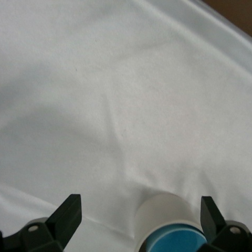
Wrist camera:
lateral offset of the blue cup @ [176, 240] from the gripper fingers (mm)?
About 35 mm to the right, I think.

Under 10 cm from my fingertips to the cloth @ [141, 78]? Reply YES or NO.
NO

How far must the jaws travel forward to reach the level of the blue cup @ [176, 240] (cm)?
Something like 5.8 cm.

